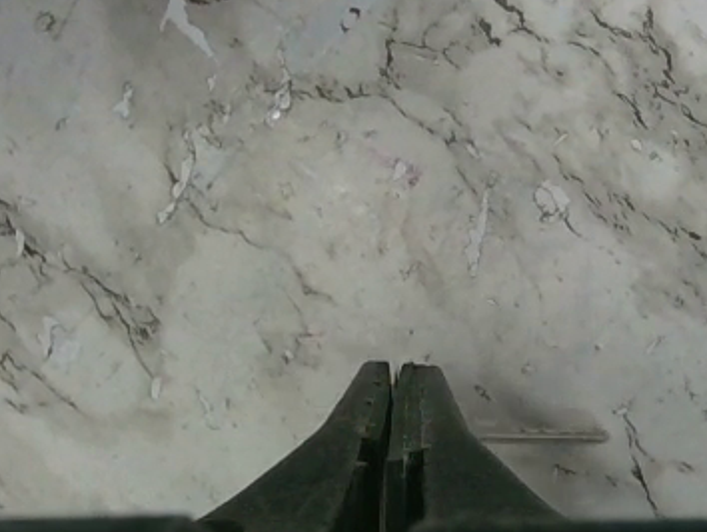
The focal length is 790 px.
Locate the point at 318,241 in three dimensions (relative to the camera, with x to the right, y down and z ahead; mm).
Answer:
(-8, -6, 189)

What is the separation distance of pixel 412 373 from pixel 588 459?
0.06 m

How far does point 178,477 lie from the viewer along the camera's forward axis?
0.697 ft

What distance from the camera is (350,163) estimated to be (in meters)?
0.18

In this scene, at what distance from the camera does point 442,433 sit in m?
0.10

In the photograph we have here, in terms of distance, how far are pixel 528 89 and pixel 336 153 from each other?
1.82 inches

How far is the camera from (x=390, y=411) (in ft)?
0.39

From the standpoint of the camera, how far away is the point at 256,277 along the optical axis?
196mm

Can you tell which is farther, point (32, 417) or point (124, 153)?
point (32, 417)

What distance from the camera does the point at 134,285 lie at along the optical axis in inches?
8.24

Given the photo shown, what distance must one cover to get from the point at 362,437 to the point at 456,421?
0.01 metres

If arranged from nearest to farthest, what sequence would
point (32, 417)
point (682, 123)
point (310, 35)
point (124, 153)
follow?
point (682, 123)
point (310, 35)
point (124, 153)
point (32, 417)

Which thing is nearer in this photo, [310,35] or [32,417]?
[310,35]

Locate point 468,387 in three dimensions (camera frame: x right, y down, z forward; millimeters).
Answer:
(27, 28, 180)

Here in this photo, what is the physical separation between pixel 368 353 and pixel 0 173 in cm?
11.2

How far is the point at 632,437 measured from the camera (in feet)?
0.55

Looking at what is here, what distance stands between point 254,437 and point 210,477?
18mm

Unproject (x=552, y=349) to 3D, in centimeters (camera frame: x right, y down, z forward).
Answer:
(4.4, 1.8, 17.1)

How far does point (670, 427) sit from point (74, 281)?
0.15 metres

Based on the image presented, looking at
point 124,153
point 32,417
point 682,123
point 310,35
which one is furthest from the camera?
point 32,417

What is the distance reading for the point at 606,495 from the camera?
0.561 feet

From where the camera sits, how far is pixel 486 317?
0.18 m

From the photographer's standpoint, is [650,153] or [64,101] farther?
[64,101]
